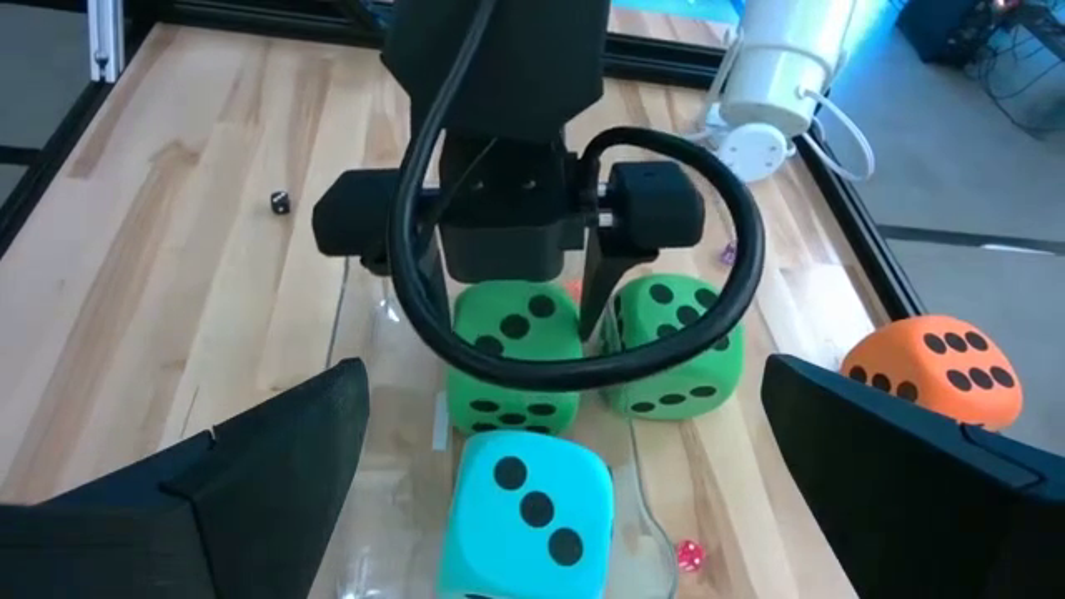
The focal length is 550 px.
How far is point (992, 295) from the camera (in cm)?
196.5
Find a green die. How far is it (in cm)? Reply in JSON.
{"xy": [516, 315], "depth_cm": 32.5}
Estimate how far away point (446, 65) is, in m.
0.15
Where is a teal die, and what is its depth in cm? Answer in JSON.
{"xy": [530, 524], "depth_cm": 25.8}
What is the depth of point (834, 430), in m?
0.09
